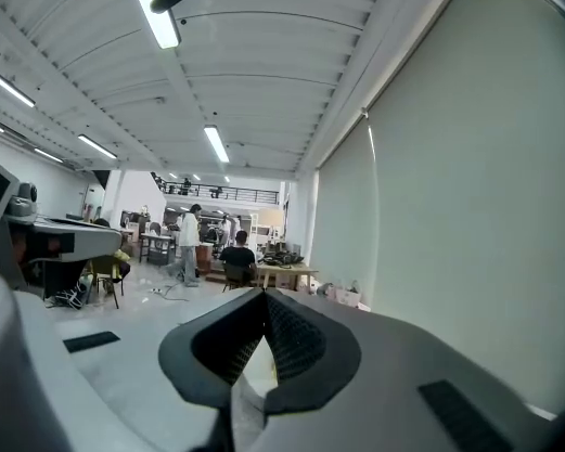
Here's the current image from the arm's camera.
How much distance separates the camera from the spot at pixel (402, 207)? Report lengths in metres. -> It's 1.11 m away.
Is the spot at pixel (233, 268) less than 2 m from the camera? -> no
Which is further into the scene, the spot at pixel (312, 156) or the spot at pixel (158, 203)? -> The spot at pixel (158, 203), I'd say.
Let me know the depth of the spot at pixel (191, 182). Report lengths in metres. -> Roughly 4.48 m.
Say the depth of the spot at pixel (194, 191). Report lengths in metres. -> 4.60 m or so.
